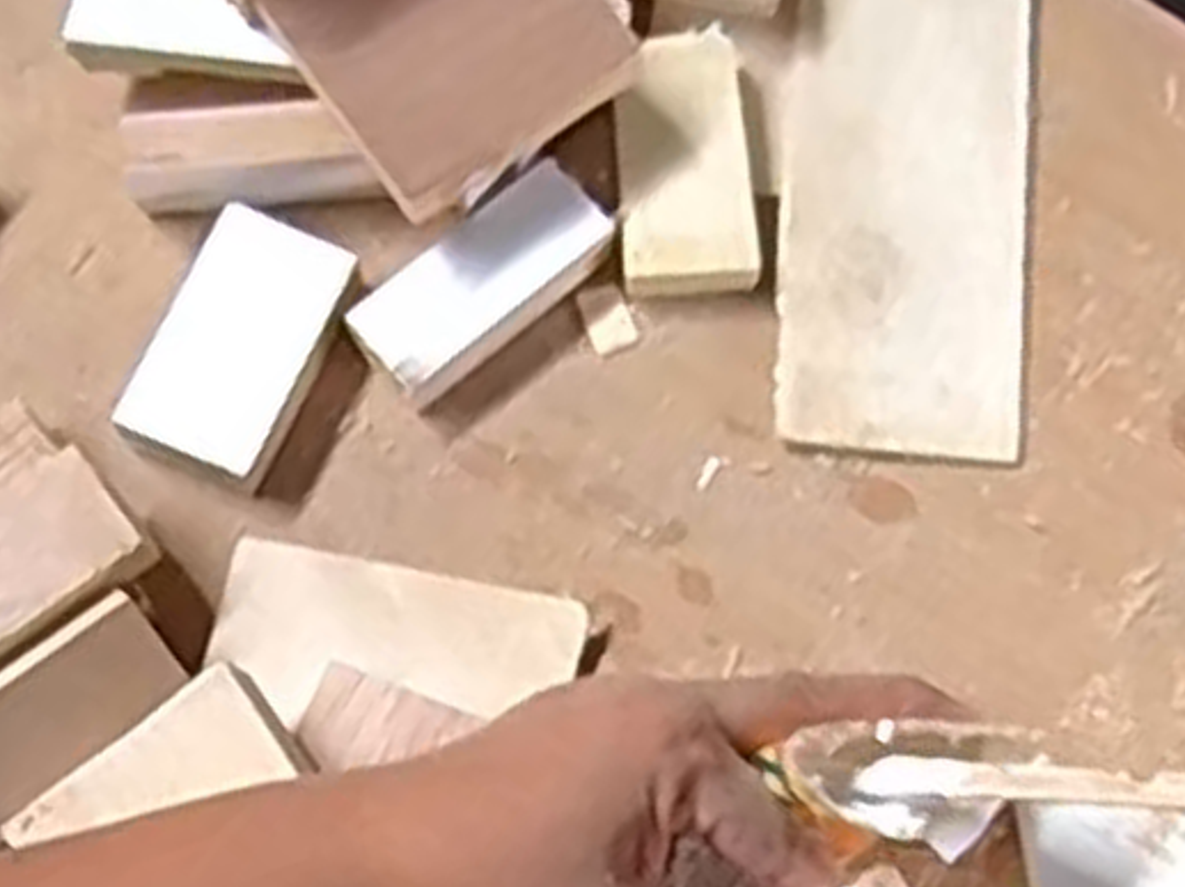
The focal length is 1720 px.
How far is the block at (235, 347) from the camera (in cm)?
50.9
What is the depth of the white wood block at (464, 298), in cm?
50.3
